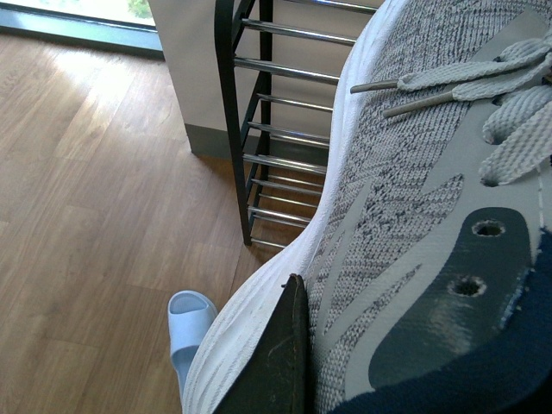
**Question:** I want the depth gap: how far behind the spot at x=363, y=38 is the pale blue sandal at pixel x=188, y=323? Measure in cm. Roughly is fine.
**Answer:** 46 cm.

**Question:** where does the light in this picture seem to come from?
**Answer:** daylight is coming in through a window at the top left.

**Question:** How far from the camera would you say the spot at x=131, y=188 is? Measure in cm. Roughly is fine.
**Answer:** 79 cm.

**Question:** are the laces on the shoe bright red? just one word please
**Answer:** no

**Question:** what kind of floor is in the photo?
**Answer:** it's a brown floor with a wood-plank look.

